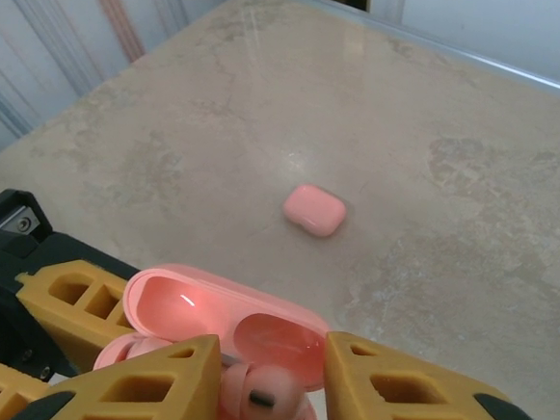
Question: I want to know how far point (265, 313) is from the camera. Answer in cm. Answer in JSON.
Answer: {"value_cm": 9.6}

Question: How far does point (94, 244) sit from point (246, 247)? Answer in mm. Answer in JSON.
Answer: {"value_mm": 172}

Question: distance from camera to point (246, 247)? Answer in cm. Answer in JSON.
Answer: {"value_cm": 38.9}

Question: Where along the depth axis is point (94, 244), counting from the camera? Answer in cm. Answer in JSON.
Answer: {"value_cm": 41.3}

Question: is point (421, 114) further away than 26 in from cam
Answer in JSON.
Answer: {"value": false}

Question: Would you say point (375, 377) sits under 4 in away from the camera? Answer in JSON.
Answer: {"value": true}

